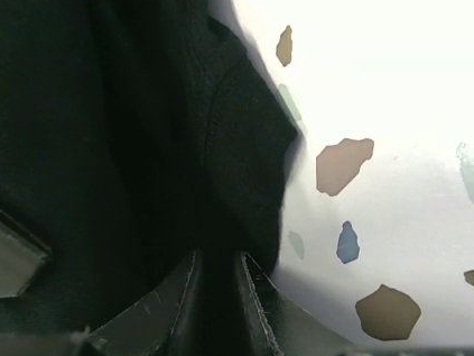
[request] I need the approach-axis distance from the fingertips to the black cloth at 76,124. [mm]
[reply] roughly 9 mm
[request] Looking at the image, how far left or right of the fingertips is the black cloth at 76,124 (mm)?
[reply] 36 mm left
